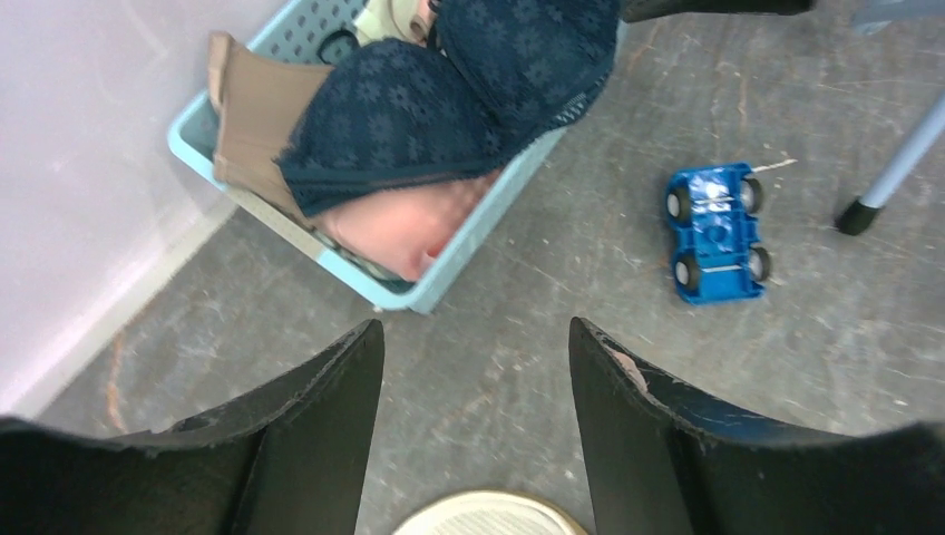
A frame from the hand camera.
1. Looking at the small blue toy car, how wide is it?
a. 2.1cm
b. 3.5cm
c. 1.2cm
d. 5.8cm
d
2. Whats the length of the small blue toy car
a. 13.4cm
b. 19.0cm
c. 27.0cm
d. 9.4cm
d
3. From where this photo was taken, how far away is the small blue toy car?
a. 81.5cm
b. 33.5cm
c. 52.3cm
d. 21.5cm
b
